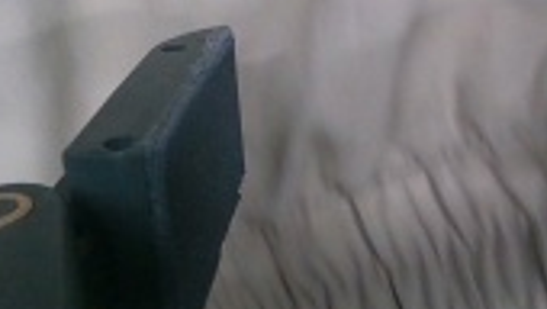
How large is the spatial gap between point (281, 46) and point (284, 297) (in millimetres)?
46

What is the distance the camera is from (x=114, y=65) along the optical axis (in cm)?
13.4

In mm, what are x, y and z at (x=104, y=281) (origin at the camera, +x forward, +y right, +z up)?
(85, -19, -14)

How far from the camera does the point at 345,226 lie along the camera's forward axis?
5.04 inches

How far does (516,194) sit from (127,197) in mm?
73

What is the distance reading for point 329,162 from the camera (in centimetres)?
13.1

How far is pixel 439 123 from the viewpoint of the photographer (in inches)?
5.06

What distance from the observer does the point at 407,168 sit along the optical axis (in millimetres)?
130

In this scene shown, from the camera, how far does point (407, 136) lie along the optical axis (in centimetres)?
13.0

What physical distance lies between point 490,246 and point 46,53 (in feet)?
0.29

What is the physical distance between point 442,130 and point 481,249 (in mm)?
23

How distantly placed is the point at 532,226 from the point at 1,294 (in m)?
0.09

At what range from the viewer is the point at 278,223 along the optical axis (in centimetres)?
13.2

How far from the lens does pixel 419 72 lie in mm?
126

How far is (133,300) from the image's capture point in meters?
0.09

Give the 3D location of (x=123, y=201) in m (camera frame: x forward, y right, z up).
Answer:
(0.081, -0.016, -0.005)

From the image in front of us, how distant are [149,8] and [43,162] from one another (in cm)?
3.5

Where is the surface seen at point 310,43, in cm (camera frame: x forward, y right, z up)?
(12.7, 0.7, 2.0)
